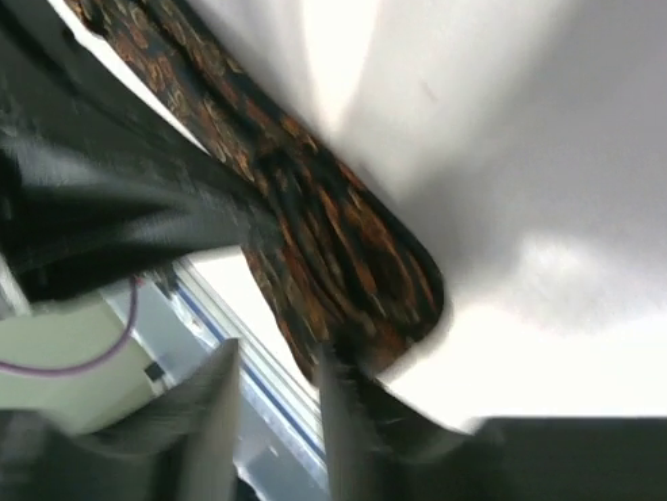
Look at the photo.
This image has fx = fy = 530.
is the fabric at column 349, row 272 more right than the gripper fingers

yes

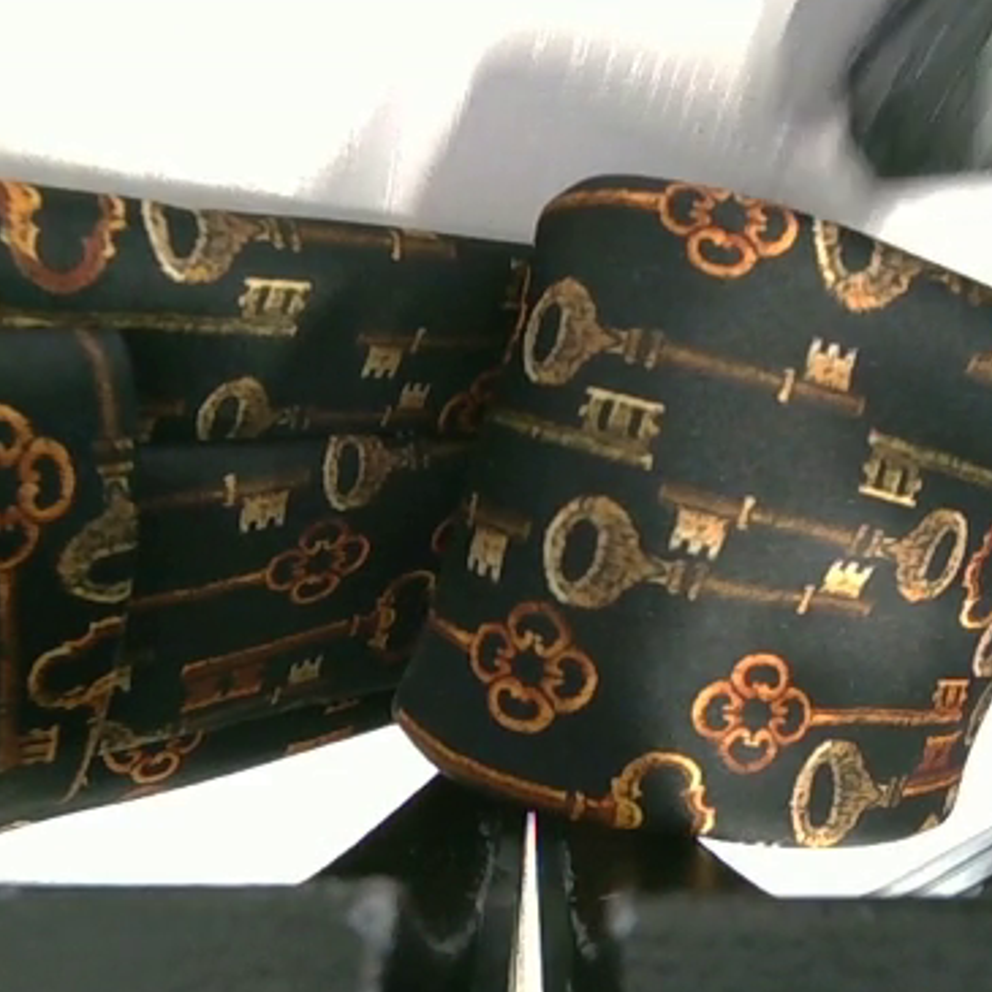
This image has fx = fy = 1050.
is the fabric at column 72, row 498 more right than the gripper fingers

no

